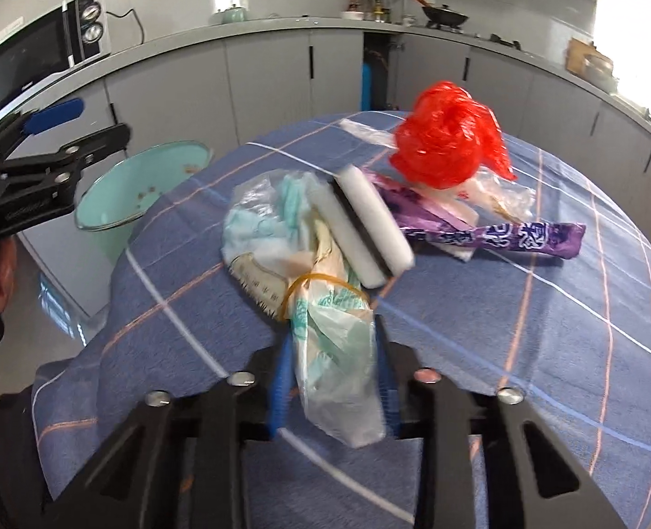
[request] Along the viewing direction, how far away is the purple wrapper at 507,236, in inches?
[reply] Roughly 6.5 inches from the viewpoint.
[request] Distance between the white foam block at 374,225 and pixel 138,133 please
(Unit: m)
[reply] It's about 0.812 metres.
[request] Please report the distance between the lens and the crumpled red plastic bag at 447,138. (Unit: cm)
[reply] 14.5 centimetres or so.
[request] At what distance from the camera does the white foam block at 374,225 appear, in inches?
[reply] The white foam block at 374,225 sits about 5.0 inches away.
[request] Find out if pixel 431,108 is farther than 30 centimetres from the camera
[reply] no
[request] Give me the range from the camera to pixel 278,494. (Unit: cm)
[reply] Close to 8.8 centimetres.
